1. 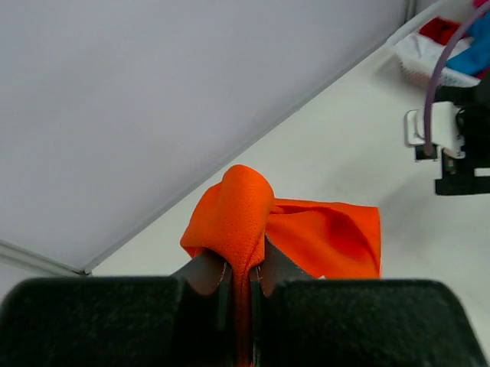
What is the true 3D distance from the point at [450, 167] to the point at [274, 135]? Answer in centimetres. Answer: 46.9 cm
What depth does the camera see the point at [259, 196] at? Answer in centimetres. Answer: 11.3 cm
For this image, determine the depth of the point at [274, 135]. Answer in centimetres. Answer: 79.0 cm
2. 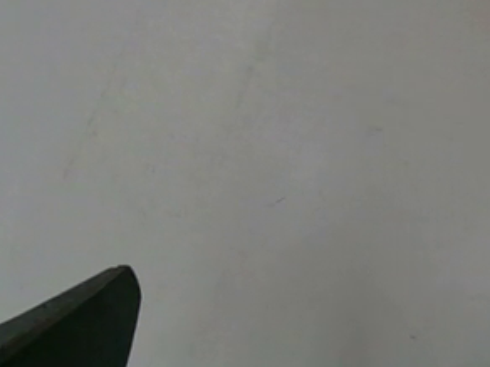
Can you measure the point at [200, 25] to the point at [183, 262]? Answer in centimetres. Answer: 11.7 cm
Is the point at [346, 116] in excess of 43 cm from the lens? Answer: no
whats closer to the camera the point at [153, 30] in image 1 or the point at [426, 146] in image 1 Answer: the point at [426, 146] in image 1
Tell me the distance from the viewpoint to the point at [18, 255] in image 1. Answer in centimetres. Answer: 61.1 cm
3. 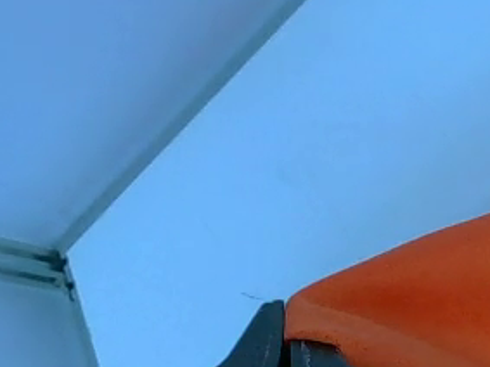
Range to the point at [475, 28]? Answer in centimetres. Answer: 43.3 cm
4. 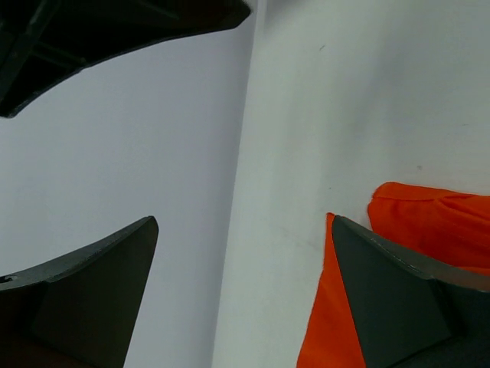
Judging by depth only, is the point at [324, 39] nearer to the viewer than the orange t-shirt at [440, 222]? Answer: no
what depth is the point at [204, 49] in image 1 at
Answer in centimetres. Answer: 56.6 cm
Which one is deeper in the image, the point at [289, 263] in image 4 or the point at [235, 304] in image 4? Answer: the point at [235, 304] in image 4
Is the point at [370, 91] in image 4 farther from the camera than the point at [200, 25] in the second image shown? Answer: no
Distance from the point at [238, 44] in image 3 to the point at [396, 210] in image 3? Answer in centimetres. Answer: 22.0 cm
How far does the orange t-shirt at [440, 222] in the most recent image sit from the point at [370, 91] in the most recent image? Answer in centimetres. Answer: 12.3 cm
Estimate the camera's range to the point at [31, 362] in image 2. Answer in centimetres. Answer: 10.3 cm
